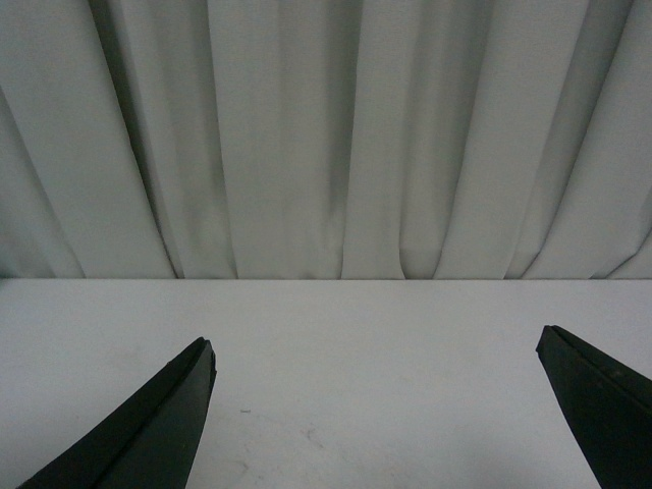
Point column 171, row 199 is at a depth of 48.4 cm.
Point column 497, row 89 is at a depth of 39.7 cm.
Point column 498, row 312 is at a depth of 51.6 cm.
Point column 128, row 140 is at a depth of 44.9 cm.
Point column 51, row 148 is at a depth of 44.2 cm.
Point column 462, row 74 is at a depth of 41.4 cm.
